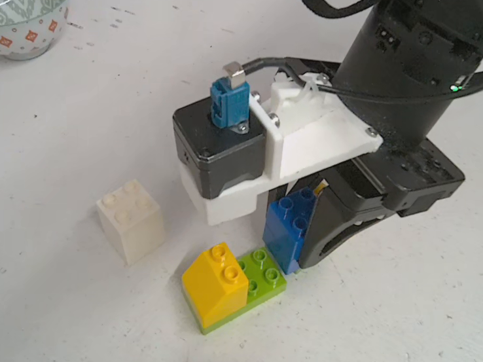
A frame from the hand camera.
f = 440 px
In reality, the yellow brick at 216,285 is 3.8 cm wide.
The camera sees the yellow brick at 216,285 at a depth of 26.1 cm.
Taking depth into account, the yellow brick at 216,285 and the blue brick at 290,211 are 6.2 cm apart.
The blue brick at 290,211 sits 27.5 cm from the camera.
